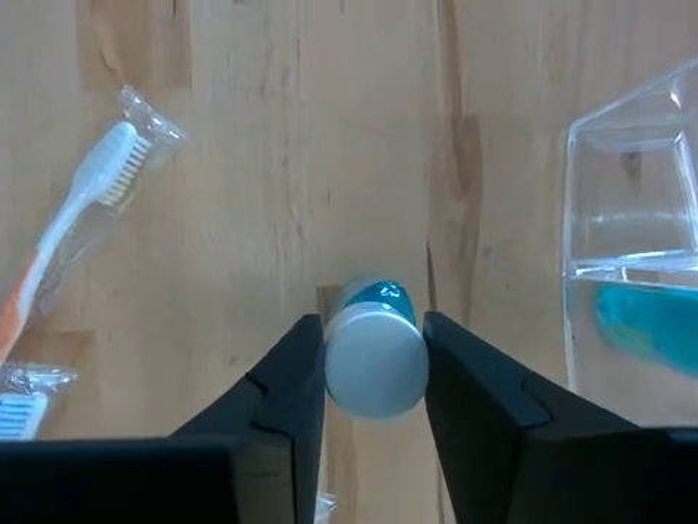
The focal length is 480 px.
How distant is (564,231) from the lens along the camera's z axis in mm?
190

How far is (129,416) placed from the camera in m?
0.18

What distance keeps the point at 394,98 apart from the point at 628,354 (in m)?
0.14

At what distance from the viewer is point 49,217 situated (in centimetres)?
17.8

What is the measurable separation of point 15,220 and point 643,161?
24.6 centimetres

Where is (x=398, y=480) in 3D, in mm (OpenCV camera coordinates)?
(19, 86, 189)

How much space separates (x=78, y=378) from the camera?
18.1cm

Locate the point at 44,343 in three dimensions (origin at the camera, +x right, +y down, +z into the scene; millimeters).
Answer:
(-117, 31, 180)

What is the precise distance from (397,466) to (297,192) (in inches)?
4.49

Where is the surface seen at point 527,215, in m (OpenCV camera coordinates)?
(0.070, -0.018, 0.189)

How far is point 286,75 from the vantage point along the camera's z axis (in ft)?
0.60

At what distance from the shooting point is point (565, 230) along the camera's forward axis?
19.0cm

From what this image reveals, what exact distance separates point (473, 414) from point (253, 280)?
12.3 cm

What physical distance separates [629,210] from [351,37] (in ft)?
0.42

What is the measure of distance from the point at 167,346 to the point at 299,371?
0.12 m

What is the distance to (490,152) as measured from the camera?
0.615 ft

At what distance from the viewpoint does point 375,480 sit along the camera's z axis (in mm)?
188

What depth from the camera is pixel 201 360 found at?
184mm
